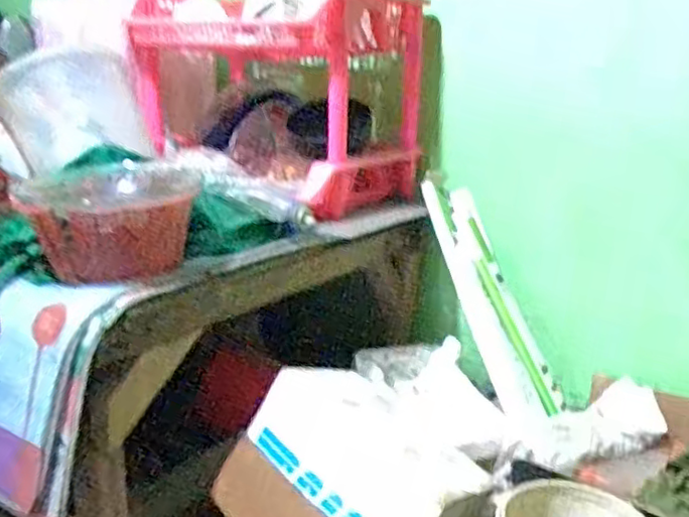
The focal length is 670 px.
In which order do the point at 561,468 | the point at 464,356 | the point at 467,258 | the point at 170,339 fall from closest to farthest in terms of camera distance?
the point at 170,339 → the point at 561,468 → the point at 467,258 → the point at 464,356

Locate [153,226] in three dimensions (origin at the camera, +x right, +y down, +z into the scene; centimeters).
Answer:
(-21.6, -3.7, 77.5)

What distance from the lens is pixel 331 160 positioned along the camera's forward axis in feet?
3.369

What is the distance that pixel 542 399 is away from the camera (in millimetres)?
1094

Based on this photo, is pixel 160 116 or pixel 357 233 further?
pixel 160 116

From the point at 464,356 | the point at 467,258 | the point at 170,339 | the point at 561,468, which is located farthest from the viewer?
the point at 464,356

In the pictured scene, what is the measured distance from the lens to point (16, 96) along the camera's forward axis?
97.4cm

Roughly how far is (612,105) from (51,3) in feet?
3.274

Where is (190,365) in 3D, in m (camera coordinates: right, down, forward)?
(-0.193, 0.135, 0.861)

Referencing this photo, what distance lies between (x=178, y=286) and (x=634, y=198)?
2.478ft

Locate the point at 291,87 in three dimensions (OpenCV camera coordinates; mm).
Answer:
(-106, -350, 1369)

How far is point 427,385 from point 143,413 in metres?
0.521

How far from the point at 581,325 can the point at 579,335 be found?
18 mm

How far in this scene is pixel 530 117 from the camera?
1151 mm

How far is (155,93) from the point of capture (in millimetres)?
1208

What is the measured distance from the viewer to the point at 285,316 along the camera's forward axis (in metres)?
1.010

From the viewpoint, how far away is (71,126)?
1.029m

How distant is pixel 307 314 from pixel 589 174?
540 millimetres

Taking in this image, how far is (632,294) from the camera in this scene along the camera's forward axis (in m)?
1.106

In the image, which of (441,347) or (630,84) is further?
(441,347)

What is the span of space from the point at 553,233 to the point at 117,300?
0.764 meters

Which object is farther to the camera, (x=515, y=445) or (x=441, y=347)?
(x=441, y=347)

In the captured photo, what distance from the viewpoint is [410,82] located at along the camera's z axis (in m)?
1.186
